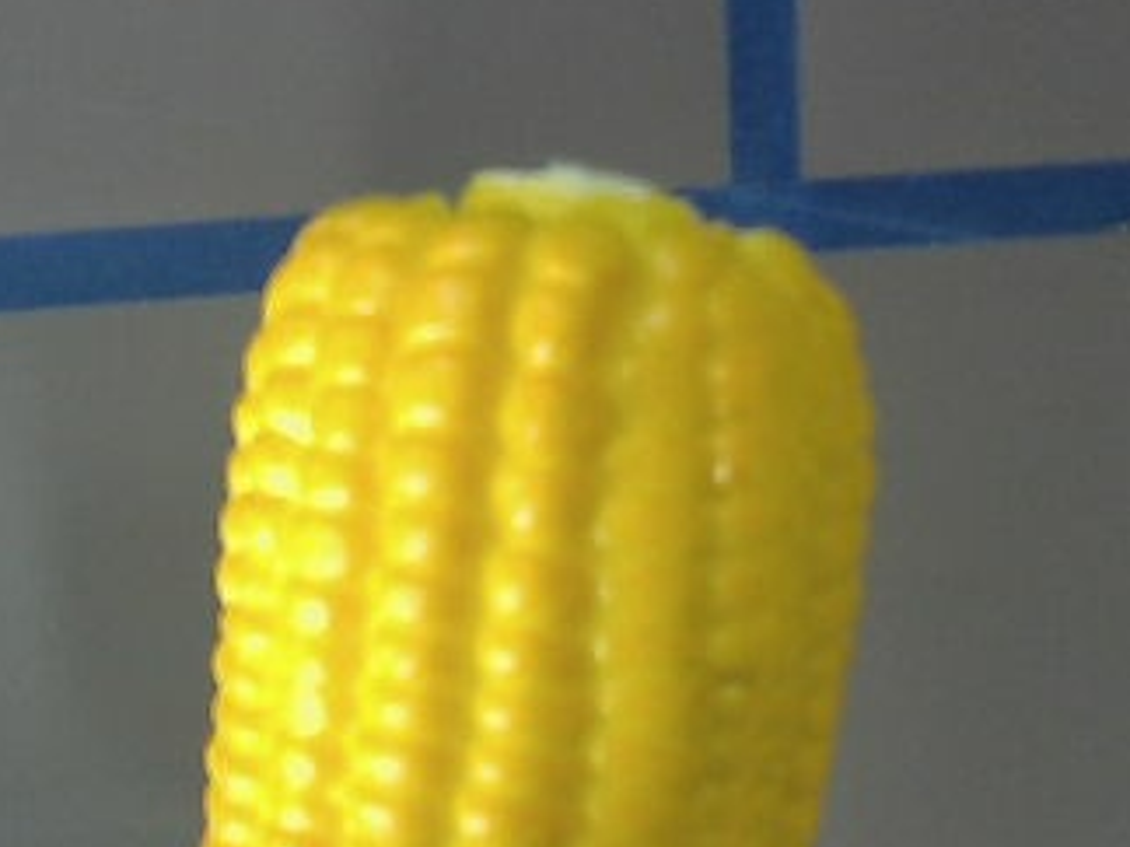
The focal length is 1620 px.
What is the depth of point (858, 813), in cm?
23.8
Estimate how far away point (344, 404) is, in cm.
12.1
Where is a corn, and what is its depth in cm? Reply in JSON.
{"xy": [551, 470], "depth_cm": 11.6}
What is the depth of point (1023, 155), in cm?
22.3
